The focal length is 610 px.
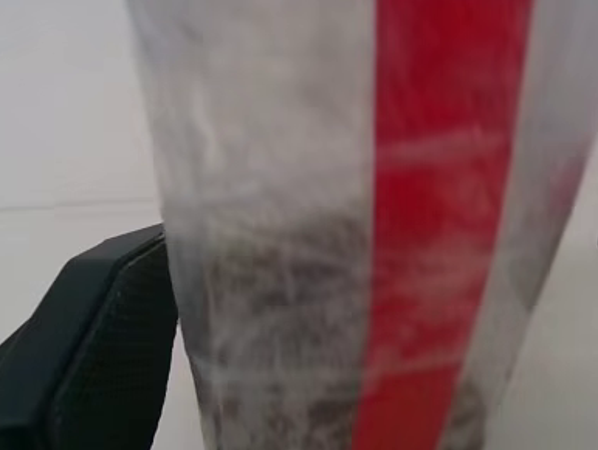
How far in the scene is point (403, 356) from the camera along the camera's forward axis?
0.250 feet

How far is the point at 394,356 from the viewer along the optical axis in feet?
0.255

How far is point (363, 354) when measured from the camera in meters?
0.075

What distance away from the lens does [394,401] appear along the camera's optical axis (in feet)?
0.256

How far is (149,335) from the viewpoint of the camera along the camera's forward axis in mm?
79

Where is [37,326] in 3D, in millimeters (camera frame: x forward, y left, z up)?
(68, 27, -11)

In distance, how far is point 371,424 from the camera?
79mm

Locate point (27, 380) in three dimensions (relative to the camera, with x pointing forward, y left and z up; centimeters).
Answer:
(6.2, 2.6, -1.5)

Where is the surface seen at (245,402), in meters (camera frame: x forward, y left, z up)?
(0.078, 0.006, -0.022)

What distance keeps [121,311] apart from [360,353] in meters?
0.028

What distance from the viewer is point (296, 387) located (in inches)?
3.00

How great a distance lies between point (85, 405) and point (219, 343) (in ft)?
0.055

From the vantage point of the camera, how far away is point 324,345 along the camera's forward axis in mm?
74

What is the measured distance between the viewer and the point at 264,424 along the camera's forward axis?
0.259ft

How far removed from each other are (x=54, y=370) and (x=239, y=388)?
0.023 m
